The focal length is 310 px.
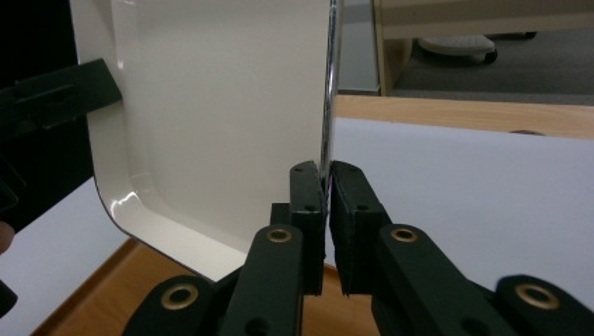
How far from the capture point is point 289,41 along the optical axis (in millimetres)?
115

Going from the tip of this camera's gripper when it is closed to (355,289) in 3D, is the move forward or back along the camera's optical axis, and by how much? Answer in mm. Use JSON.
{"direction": "back", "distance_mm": 34}

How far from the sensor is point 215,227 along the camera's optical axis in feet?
0.583

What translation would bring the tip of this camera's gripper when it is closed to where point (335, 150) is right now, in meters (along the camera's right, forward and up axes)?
(0.040, 0.266, 0.031)

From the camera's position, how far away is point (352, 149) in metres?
0.371

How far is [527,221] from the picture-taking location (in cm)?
24.8

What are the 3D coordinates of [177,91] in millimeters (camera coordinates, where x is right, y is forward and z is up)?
(-67, 170, 43)

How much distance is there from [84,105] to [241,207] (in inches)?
3.85

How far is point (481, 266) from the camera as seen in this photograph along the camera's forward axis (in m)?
0.230

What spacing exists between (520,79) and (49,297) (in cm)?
179.3

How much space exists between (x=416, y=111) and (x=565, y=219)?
0.747 feet

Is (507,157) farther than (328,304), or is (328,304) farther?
(507,157)

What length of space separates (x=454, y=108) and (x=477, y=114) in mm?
30

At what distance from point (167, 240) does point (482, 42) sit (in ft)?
6.067

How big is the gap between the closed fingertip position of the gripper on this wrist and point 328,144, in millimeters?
22

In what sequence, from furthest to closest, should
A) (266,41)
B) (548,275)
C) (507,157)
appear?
(507,157) > (548,275) > (266,41)

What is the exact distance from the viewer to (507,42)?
5.547 feet

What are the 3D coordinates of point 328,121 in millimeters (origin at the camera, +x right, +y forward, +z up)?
(10, 95, 15)

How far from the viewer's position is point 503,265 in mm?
227

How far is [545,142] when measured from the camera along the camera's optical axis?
30.7 cm

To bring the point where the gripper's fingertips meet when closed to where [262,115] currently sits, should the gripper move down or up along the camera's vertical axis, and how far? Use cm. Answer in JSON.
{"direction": "up", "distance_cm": 3.2}

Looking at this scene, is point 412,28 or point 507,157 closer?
point 507,157

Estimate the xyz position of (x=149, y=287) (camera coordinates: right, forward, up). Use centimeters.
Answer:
(-13.8, 28.5, -11.2)

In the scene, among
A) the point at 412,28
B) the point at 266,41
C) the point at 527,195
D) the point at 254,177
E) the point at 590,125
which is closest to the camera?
the point at 266,41

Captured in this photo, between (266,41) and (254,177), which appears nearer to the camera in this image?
(266,41)

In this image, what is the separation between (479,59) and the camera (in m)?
1.627
